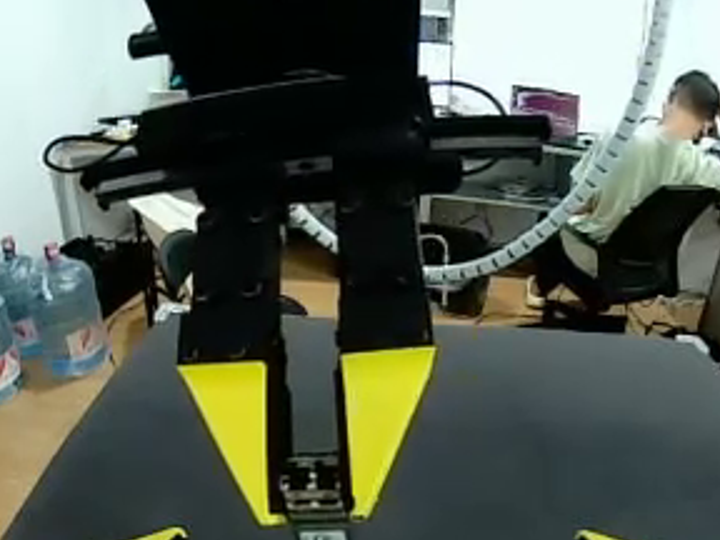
1. What distance separates the point at [31, 511] from the camera? Tell me briefly.
0.31 m from the camera.
2. Is the point at [66, 263] less than 1 m out from the lens? Answer yes or no.
no
3. So is the point at [581, 326] further from the camera than 1 m, would you say? Answer yes or no.
yes
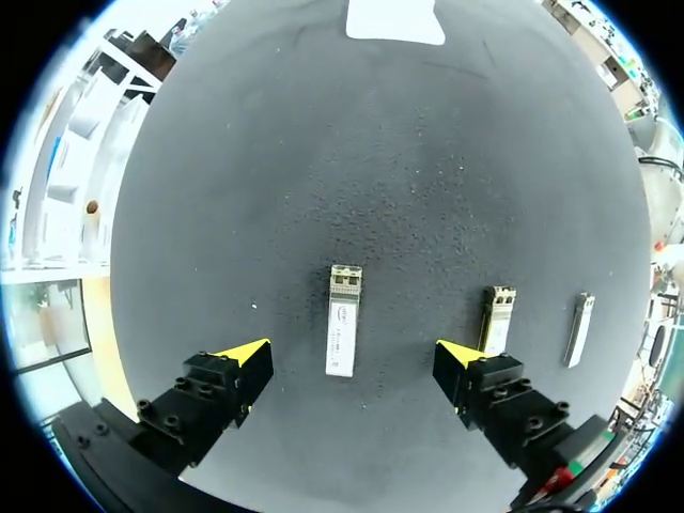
4. What distance separates the point at [243, 206] from the camera? Tell me briefly.
0.12 m from the camera.
5. Is the point at [268, 274] less than 0.05 m out from the lens? Answer yes or no.
no
6. So is the point at [278, 383] further from the camera than 0.05 m, would you say? Answer yes or no.
yes
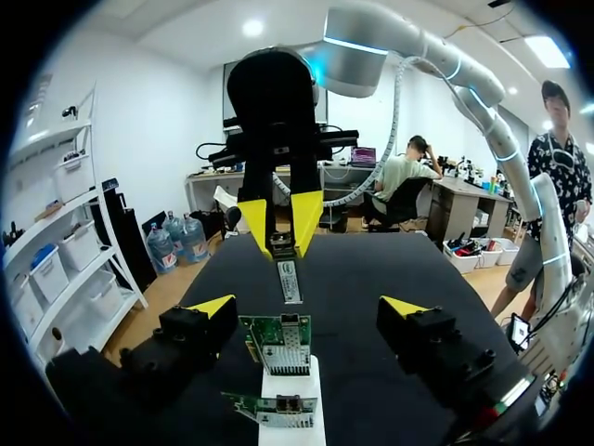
7. What distance separates the slim silver optical module located at [290, 280] from the camera? Tell me briefly.
0.14 m from the camera.
8. Is the point at [188, 78] less than 0.91 m out from the lens? Answer yes or no.
no
9. So is the point at [386, 113] further from the camera than 6 m, would you say? Answer yes or no.
no
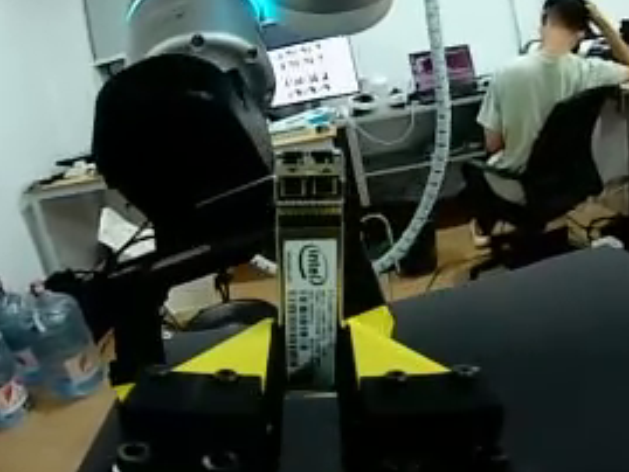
10. What distance separates the optical module located at [309, 265] from the camera? Tell me briefly.
0.11 m from the camera.
11. Is the point at [471, 122] less than 4 m out from the lens? Answer yes or no.
yes
12. So is the point at [574, 325] further from the camera than 0.3 m, would you say? Answer yes or no.
yes
